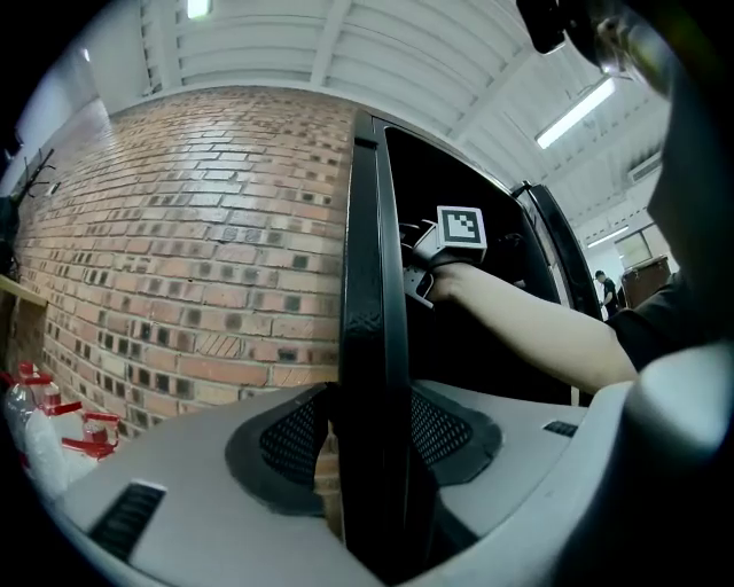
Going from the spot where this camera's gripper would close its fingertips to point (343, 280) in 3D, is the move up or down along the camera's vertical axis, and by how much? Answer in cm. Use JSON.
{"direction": "up", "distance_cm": 5.9}

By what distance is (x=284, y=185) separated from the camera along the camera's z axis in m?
0.501

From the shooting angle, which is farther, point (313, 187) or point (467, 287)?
point (313, 187)

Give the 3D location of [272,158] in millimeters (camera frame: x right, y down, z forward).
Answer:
(-361, -505, 516)

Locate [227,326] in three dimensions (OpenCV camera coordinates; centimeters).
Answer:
(-33.0, 8.4, 34.1)

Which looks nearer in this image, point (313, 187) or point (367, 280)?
point (367, 280)

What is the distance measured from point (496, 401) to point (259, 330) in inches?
17.33

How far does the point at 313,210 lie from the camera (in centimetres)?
51.0

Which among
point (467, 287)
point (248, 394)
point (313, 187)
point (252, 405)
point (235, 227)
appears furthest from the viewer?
point (313, 187)

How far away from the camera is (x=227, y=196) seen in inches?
16.52

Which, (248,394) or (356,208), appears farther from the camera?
(248,394)

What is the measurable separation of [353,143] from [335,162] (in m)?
0.634

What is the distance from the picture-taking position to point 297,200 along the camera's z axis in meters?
0.502

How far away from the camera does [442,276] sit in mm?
236

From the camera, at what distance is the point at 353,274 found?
0.099m

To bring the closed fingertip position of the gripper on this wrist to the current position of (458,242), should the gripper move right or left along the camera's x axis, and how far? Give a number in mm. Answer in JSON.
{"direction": "right", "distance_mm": 111}

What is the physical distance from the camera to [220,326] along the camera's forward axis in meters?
0.335

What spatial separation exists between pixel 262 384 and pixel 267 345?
3.64 inches

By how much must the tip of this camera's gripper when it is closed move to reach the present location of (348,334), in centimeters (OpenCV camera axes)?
(-1.8, -2.9, -1.7)

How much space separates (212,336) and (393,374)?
0.446 metres

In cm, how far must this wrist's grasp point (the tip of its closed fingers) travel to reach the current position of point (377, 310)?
4.4

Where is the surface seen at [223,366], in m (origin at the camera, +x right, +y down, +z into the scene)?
(-0.331, 0.174, 0.312)

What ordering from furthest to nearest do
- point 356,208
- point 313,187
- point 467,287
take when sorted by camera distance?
point 313,187
point 467,287
point 356,208

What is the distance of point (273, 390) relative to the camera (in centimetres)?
33.8

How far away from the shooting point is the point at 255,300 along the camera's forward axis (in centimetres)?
38.1

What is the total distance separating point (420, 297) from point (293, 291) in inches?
12.75

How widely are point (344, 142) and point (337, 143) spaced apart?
0.043 meters
